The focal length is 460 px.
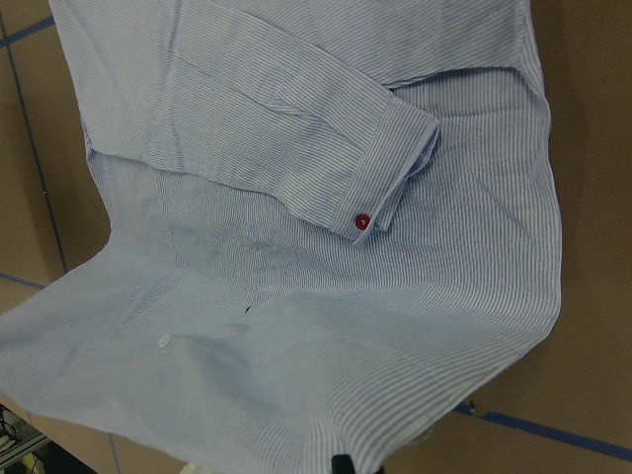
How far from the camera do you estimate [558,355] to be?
1.046 feet

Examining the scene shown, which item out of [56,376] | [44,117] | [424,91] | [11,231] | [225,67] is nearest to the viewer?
[424,91]

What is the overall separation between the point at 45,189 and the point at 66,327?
388 millimetres

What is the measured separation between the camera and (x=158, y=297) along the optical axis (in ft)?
1.53

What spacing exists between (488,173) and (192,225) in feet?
1.06

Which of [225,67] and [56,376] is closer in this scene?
[56,376]

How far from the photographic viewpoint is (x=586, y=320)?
302 mm

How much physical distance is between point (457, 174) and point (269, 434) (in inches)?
8.33

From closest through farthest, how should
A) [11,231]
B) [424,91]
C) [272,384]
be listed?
1. [272,384]
2. [424,91]
3. [11,231]

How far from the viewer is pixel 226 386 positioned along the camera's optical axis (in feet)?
0.92

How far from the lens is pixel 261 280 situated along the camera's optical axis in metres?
0.46

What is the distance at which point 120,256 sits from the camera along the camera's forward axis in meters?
0.56

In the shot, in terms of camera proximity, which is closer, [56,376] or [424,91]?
[424,91]

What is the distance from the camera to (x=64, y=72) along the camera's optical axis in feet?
1.90

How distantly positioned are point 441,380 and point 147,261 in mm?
409

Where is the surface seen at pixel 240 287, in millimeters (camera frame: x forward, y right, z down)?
(463, -78, 53)

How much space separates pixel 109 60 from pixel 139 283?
0.838ft

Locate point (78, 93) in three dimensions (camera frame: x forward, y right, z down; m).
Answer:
(0.569, -0.298, -0.178)

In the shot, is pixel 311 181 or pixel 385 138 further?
pixel 311 181

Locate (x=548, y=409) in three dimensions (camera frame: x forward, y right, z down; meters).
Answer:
(0.333, 0.169, 0.127)

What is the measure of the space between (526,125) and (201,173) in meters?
0.32

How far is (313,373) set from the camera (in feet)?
0.85

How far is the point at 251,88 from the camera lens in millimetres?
408
